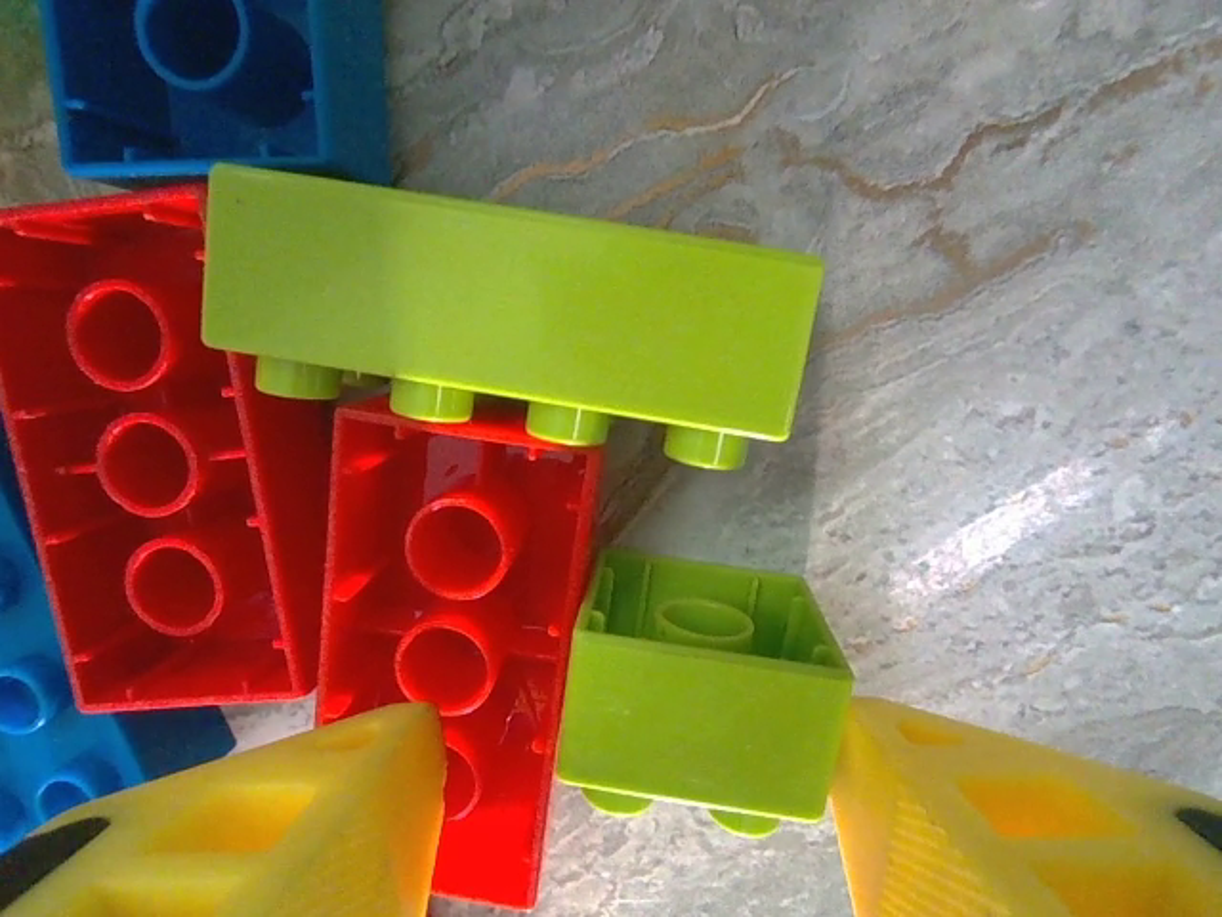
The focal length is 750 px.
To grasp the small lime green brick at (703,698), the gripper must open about 31 mm.
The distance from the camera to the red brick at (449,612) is 96 mm.
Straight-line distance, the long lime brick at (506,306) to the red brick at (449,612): 41 mm.
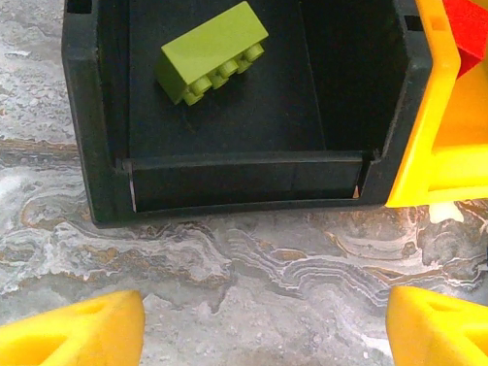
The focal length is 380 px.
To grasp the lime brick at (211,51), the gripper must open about 26 mm.
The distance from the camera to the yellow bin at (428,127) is 146 mm.
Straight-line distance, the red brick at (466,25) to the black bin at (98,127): 199 mm.
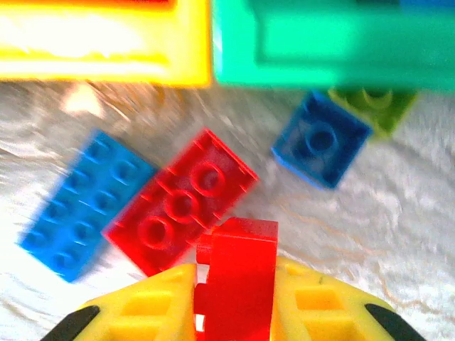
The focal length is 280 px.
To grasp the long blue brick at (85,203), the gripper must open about 28 mm.
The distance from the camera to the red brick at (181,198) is 122 mm.
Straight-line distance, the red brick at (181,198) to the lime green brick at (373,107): 92 mm.
